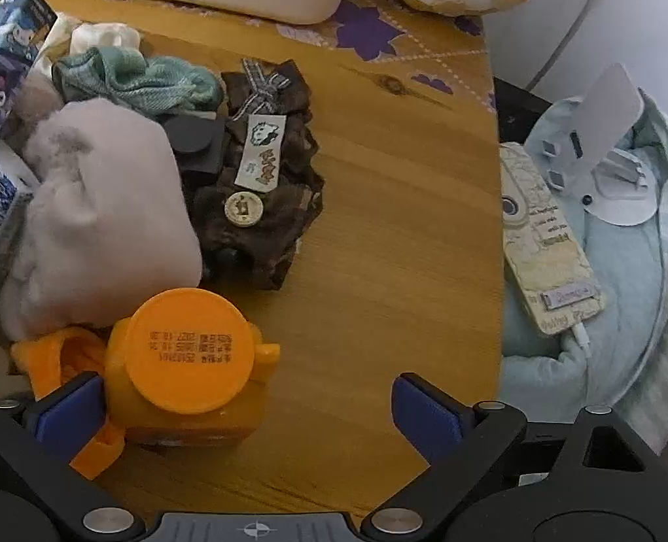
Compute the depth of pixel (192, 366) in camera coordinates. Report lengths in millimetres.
Roughly 123 mm.
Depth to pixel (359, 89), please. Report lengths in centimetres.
Maybe 30.6 cm.
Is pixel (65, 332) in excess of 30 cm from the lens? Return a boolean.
False
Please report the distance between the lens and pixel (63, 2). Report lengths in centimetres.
About 27.7 cm.
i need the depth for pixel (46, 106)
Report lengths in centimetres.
It's about 17.8 cm away.
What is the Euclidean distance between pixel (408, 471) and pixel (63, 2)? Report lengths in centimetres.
It's about 37.2 cm.
